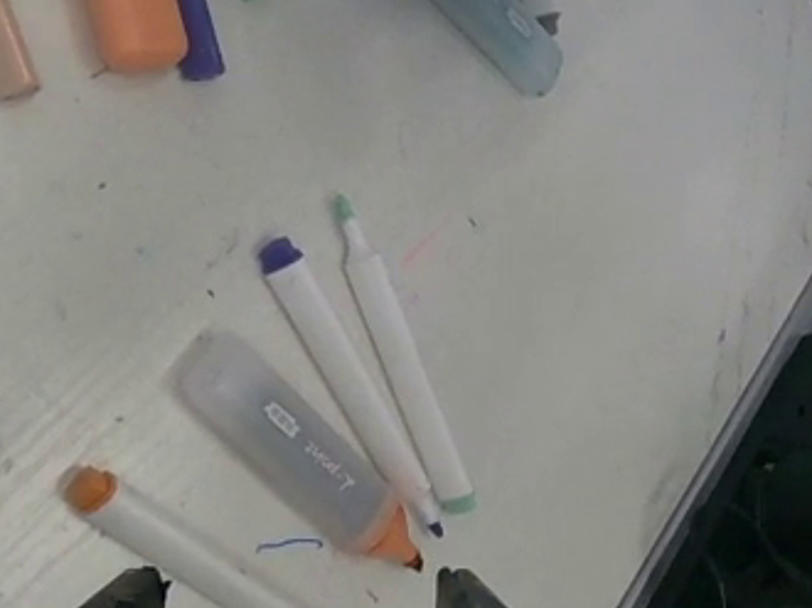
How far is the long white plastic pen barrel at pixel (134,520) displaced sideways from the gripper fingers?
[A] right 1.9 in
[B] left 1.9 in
[B] left 1.9 in
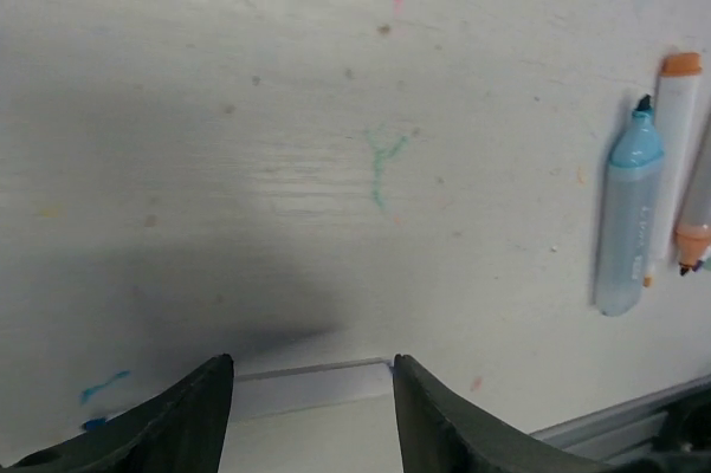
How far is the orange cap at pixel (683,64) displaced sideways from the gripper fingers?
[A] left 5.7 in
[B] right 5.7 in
[B] right 5.7 in
